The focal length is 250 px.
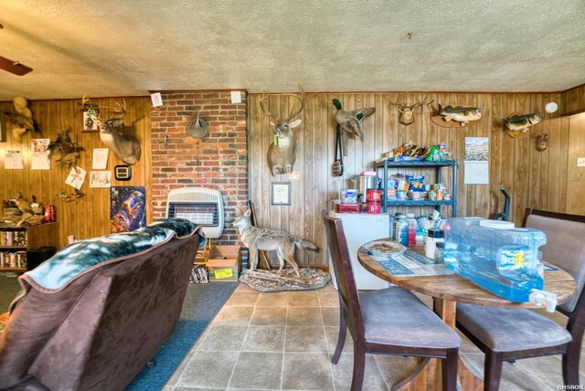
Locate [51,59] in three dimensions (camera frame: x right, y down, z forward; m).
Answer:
(-2.39, -1.35, 2.44)

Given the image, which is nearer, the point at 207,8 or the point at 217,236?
the point at 207,8

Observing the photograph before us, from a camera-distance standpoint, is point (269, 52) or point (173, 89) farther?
point (173, 89)

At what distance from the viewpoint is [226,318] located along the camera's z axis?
2.18 meters

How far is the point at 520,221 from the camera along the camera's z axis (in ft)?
11.0

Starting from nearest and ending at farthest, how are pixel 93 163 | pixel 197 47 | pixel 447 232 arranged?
pixel 447 232, pixel 197 47, pixel 93 163

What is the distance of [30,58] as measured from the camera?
2.43 m

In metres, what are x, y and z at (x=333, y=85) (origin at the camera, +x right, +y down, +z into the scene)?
(0.50, -1.36, 3.04)

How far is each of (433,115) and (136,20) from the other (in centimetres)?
338

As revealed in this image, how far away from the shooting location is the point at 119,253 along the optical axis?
102cm

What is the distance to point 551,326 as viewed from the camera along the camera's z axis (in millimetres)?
1187

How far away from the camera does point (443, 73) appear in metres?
2.71

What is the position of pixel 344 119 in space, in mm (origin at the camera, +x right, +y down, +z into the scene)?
(635, -939, 3025)

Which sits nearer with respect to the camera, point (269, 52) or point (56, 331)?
point (56, 331)

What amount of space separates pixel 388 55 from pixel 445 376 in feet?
8.15

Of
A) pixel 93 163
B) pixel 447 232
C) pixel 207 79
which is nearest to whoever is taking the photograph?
pixel 447 232

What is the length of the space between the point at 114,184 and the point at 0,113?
200cm

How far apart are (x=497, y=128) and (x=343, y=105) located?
209cm

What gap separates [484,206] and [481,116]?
47.2 inches

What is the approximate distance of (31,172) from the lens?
358cm

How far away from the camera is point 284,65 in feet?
8.30

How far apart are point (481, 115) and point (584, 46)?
1.07 meters

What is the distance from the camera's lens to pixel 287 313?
2250mm
